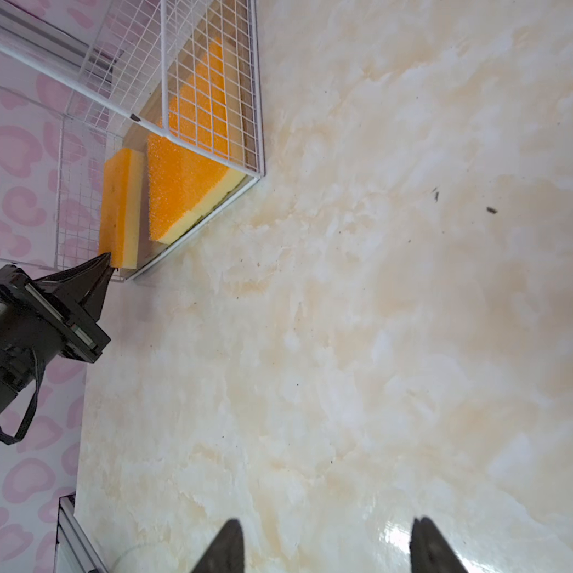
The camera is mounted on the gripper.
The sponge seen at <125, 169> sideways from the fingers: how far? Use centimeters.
left by 20.8
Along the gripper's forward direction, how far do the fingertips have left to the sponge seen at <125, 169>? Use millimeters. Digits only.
364
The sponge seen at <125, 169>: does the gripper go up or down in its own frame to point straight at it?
up
